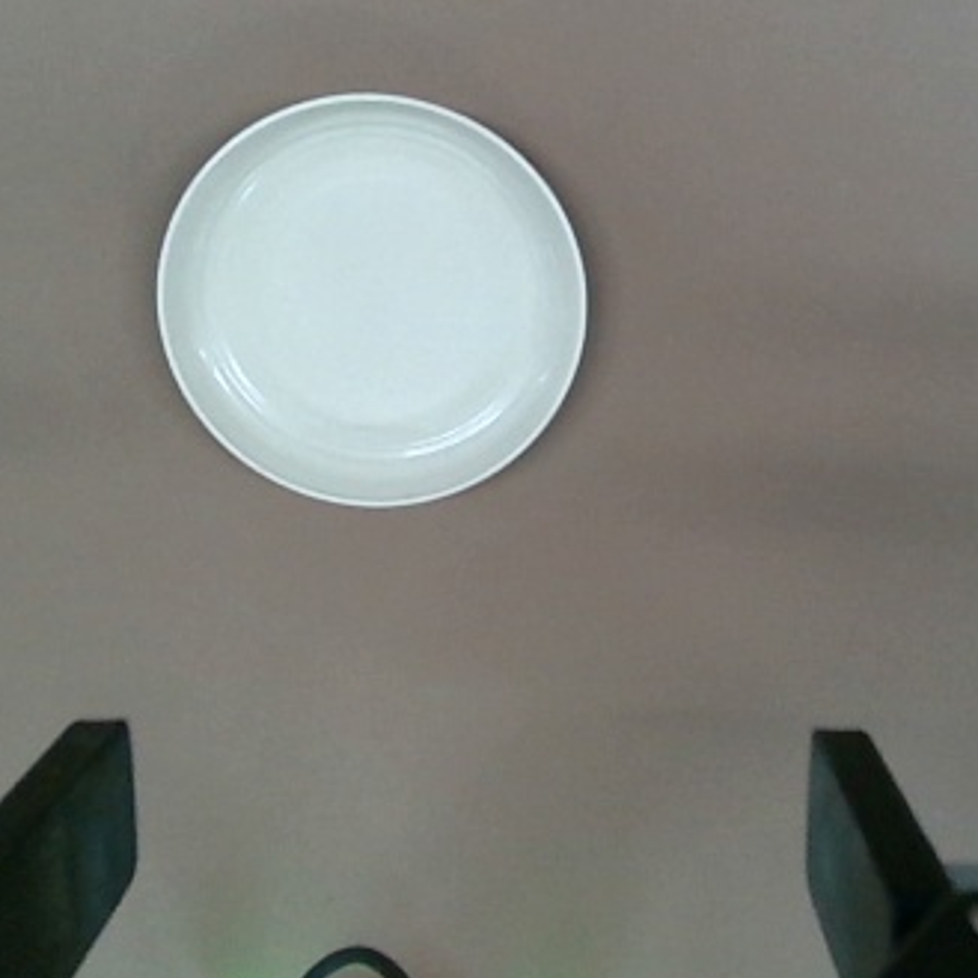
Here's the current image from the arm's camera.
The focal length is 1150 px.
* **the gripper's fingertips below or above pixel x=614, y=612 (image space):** Below.
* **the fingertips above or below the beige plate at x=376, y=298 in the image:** Below.
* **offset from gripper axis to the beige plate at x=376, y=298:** 73 mm to the left and 31 mm up.
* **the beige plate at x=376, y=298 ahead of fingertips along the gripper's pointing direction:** 399 mm.
